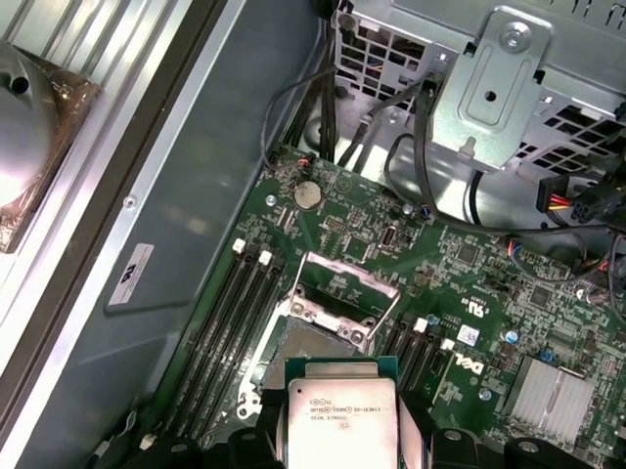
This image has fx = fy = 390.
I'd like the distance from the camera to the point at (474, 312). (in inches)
10.8 in.
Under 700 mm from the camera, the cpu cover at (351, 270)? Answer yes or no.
Yes.
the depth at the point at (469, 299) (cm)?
27.5 cm.
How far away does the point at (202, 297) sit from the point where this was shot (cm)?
28.2 cm.
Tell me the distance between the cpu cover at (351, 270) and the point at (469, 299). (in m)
0.087 m.
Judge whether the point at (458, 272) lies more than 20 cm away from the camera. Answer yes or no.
Yes.
